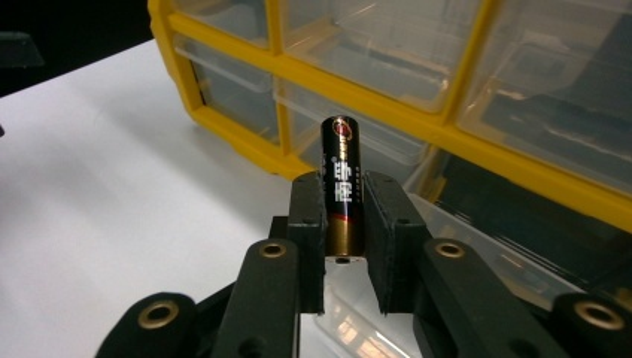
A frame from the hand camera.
Relative to the camera, pixel (x=35, y=85) sits at a depth of 42.1 centimeters.
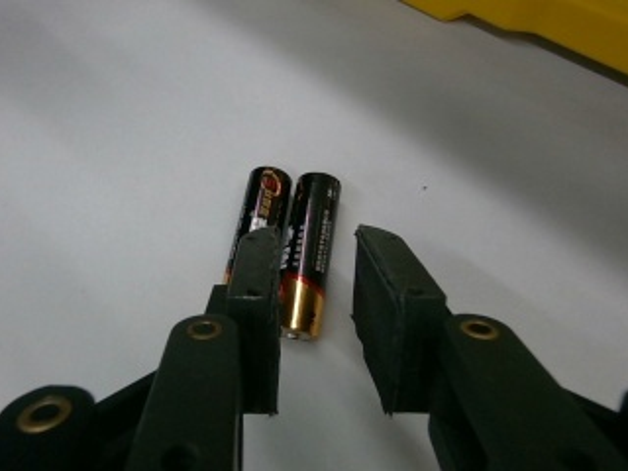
Relative to the camera, pixel (x=55, y=205) sits at a depth of 14.5 centimeters.
